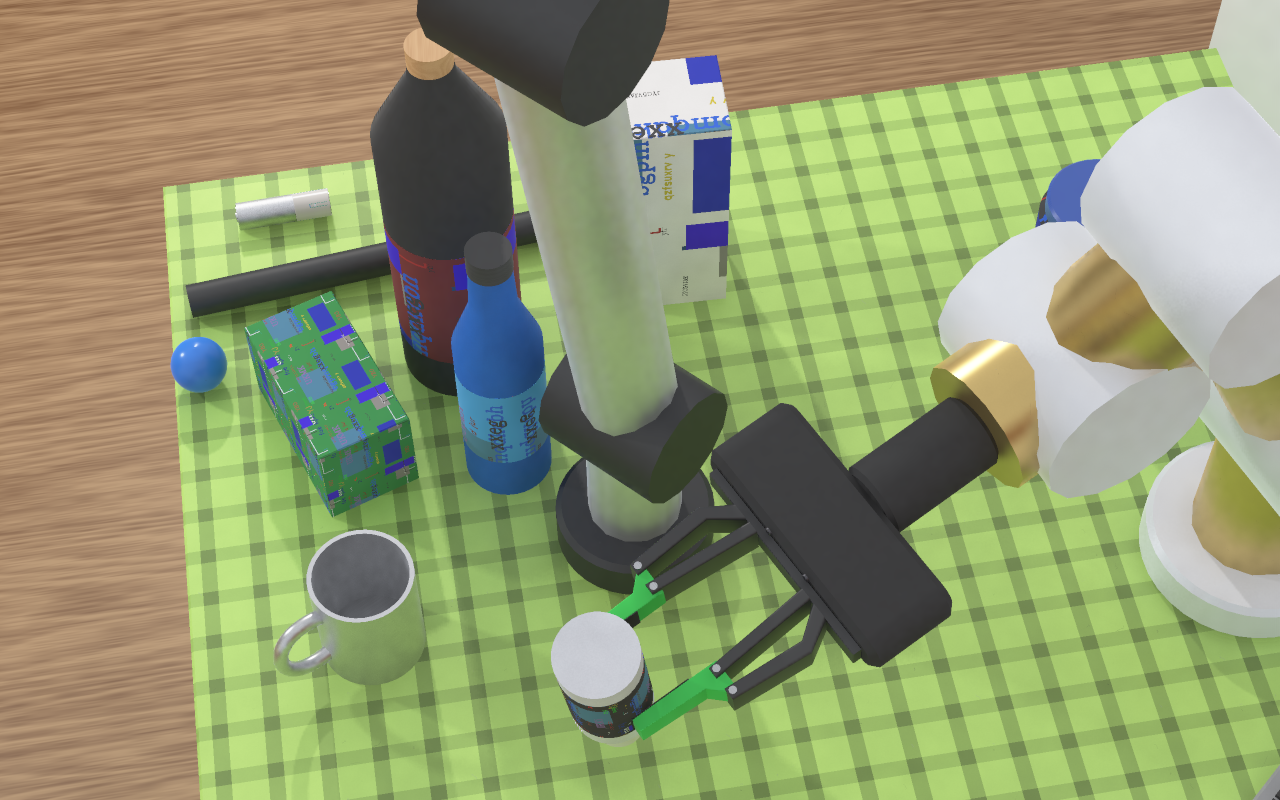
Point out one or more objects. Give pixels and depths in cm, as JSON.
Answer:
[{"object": "battery", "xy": [283, 209], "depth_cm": 167.9}]

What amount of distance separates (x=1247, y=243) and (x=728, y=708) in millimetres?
507

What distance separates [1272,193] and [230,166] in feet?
5.976

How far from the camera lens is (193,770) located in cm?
226.5

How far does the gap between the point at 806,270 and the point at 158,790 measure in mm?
978

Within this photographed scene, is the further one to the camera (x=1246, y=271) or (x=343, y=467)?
(x=343, y=467)

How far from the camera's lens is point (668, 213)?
1562 mm

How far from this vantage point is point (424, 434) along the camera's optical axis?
62.27 inches

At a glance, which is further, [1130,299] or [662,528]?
[662,528]

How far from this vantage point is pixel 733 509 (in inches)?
49.04

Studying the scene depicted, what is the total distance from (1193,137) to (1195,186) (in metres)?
0.028

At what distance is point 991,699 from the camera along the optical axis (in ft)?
4.778

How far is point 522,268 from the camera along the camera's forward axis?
166.8cm

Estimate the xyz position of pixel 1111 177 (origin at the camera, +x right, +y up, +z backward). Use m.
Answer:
(0.245, 0.116, -1.161)

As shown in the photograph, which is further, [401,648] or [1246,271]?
[401,648]

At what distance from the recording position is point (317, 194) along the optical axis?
168.4cm

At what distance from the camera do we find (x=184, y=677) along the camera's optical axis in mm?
2327

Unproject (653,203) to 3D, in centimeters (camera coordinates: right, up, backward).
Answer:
(0.9, 13.6, -155.1)
